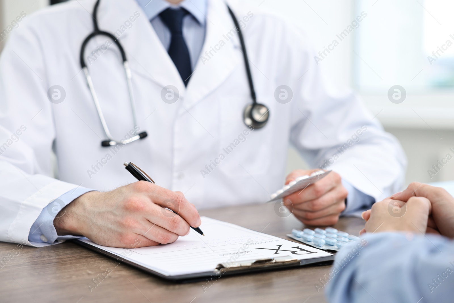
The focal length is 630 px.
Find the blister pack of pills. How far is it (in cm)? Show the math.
Location: (323, 238)
Opposite edges: (287, 235), (357, 239)
Apparent size = sqrt((357 - 287)^2 + (239 - 235)^2) = 70 px
Actual size: about 8.7 cm
Distance = focal length * actual size / apparent size = 630 * 8.7 / 70 = 78.3 cm
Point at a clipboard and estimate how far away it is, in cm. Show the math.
Location: (216, 253)
Opposite edges: (72, 240), (330, 253)
Apparent size = sqrt((330 - 72)^2 + (253 - 240)^2) = 258 px
Actual size: about 29.0 cm
Distance = focal length * actual size / apparent size = 630 * 29.0 / 258 = 70.8 cm
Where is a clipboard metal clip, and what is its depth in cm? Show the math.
Location: (256, 264)
Opposite edges: (214, 269), (300, 260)
Apparent size = sqrt((300 - 214)^2 + (269 - 260)^2) = 86 px
Actual size: about 9.1 cm
Distance = focal length * actual size / apparent size = 630 * 9.1 / 86 = 66.7 cm
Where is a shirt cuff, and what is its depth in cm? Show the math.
Location: (49, 215)
Opposite edges: (34, 241), (78, 187)
Apparent size = sqrt((78 - 34)^2 + (241 - 187)^2) = 70 px
Actual size: about 8.9 cm
Distance = focal length * actual size / apparent size = 630 * 8.9 / 70 = 80.1 cm
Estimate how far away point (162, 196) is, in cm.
76.0
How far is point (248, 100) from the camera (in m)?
1.185
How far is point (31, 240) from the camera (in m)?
0.799
